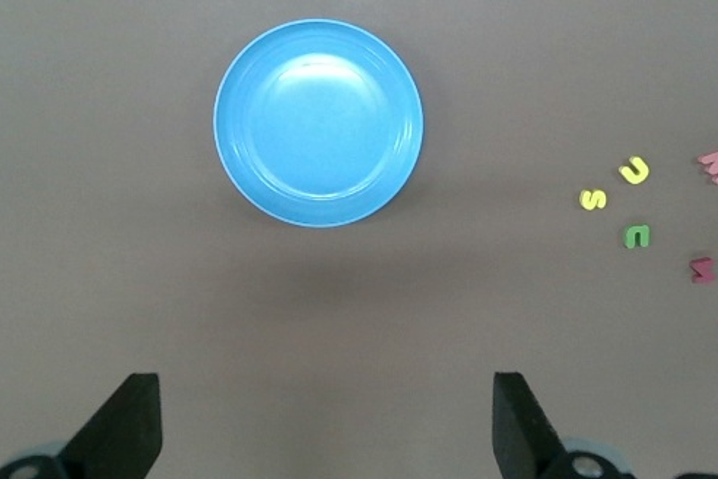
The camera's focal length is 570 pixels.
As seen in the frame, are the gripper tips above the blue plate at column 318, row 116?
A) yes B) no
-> B
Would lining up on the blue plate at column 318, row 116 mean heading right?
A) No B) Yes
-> A
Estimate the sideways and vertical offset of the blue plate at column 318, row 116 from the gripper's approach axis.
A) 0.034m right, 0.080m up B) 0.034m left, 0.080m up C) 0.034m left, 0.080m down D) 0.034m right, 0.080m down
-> B
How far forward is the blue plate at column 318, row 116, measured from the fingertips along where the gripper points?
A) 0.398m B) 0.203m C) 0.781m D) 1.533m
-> A
